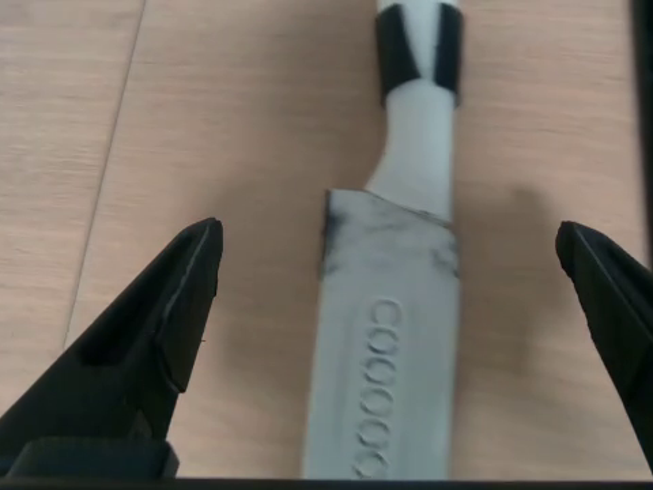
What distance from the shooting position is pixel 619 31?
0.18 metres

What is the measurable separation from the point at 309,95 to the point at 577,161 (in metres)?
0.12

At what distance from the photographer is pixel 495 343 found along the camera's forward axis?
0.520 ft

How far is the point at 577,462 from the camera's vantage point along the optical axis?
146 millimetres

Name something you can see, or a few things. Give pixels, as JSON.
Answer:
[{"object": "knife", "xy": [389, 355]}]

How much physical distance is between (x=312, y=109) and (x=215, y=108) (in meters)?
0.04

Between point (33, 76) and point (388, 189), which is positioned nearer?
point (388, 189)

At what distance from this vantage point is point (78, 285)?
0.591 ft

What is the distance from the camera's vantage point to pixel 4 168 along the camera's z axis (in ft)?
0.65

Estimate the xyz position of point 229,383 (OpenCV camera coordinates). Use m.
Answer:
(-0.035, 0.050, 0.165)

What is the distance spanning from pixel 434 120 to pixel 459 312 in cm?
7.0

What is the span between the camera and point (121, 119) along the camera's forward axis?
0.650ft

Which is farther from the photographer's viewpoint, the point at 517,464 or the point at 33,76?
the point at 33,76

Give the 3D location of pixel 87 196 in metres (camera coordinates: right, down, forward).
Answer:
(-0.097, -0.020, 0.190)

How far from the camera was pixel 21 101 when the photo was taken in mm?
205

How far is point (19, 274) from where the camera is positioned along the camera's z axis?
0.603ft

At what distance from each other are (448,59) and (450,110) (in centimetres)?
1.9
